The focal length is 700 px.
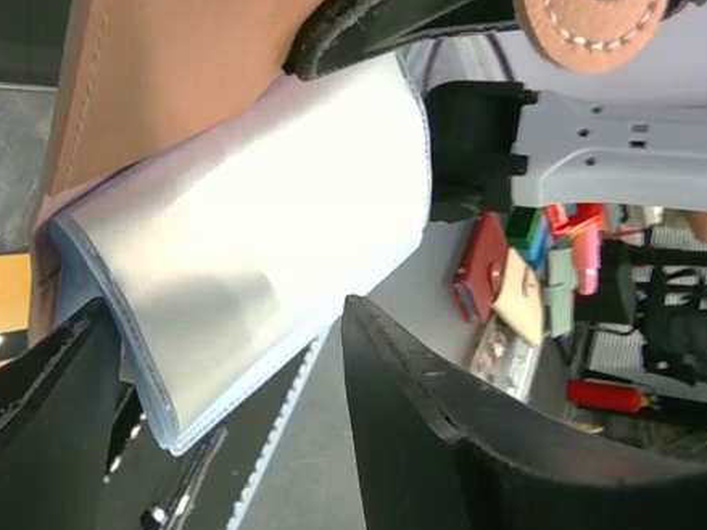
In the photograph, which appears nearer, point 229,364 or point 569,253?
point 229,364

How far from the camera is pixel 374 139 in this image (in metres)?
0.145

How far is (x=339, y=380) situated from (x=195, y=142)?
0.471 metres

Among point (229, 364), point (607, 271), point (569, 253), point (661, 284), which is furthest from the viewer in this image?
point (661, 284)

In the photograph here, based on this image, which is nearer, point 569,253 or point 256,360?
point 256,360

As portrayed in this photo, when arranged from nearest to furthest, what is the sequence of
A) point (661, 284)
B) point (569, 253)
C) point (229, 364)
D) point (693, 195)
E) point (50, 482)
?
point (50, 482) → point (229, 364) → point (693, 195) → point (569, 253) → point (661, 284)

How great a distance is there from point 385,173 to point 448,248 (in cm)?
60.2

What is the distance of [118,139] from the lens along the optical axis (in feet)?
0.320

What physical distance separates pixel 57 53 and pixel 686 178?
1.144 feet

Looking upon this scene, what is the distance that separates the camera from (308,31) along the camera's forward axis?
0.372 feet

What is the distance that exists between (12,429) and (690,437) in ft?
15.272

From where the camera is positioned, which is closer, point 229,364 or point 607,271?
point 229,364

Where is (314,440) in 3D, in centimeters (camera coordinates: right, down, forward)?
(-3.2, 13.5, 54.8)

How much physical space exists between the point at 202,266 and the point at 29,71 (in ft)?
0.799

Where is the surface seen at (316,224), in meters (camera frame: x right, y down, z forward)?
(-0.008, -0.008, 0.140)

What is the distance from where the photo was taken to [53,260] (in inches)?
4.71

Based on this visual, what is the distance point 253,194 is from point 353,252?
0.095 feet

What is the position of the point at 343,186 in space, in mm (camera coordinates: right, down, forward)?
(-2, -16, 143)

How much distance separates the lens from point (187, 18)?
0.081 metres

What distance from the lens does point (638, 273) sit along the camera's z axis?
4.000 meters

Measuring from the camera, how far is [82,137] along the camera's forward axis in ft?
0.292

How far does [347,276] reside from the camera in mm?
149

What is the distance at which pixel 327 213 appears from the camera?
142mm
